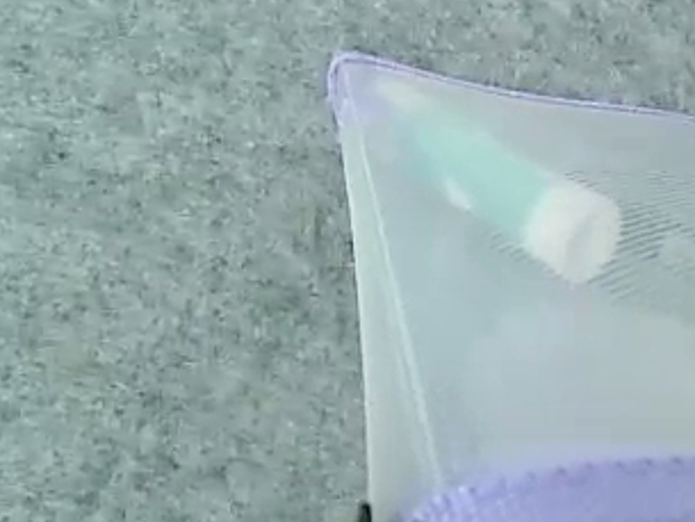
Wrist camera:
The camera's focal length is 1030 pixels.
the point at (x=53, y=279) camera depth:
10.8 in.
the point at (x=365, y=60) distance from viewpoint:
11.8 in.
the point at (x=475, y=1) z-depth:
12.1 in.
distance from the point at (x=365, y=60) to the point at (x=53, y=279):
4.1 in.
